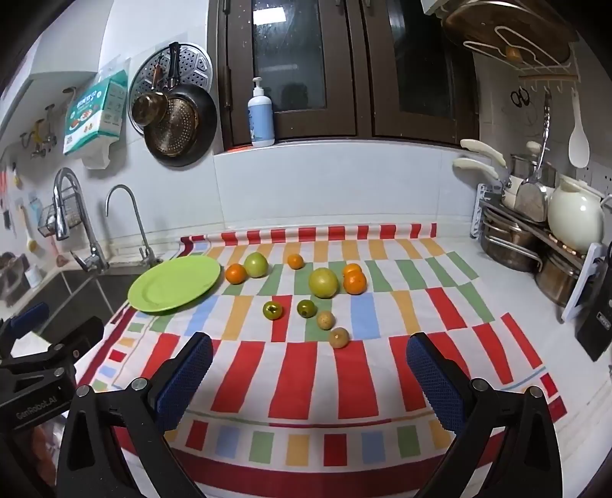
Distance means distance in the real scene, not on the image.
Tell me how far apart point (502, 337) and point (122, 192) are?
1.010 meters

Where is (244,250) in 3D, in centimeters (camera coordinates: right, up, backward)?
(-16.4, 3.4, -58.8)

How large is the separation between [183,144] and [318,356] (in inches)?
21.75

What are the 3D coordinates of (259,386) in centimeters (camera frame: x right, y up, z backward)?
(-6.0, -14.8, -25.3)

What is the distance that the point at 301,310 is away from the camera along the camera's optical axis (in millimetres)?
354

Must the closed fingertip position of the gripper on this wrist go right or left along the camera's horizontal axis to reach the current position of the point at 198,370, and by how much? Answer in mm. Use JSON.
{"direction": "left", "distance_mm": 51}

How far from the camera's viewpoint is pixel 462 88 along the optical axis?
1.444ft

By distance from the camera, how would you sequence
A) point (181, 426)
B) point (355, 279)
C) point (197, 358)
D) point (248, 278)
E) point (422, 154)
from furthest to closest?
point (422, 154) > point (248, 278) > point (355, 279) > point (181, 426) > point (197, 358)

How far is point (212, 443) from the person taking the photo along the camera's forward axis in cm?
18.1

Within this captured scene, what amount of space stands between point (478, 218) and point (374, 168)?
340 millimetres

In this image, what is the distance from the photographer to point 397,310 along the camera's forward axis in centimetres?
35.7

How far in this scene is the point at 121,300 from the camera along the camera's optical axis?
0.449m

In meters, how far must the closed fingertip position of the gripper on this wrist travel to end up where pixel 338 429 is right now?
0.155

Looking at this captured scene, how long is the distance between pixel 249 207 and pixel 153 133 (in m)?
0.346

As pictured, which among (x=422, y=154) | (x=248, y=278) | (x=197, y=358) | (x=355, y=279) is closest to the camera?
(x=197, y=358)

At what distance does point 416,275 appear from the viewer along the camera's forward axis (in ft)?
1.443

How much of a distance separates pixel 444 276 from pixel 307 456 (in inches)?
16.05

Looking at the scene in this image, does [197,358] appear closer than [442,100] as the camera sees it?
Yes

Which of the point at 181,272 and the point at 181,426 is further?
the point at 181,272

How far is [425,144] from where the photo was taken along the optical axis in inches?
20.39

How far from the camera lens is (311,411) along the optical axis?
221 mm

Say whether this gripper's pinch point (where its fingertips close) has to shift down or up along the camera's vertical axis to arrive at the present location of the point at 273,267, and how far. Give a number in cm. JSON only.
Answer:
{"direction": "up", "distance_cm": 2.8}

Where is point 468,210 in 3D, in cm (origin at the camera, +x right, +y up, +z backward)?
(46.9, 15.7, -56.9)

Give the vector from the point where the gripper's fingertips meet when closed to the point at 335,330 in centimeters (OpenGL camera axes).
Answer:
(3.4, -5.1, -17.5)

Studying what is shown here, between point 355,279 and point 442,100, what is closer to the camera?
point 355,279

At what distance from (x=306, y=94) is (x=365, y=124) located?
0.587ft

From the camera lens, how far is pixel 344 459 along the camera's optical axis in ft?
0.552
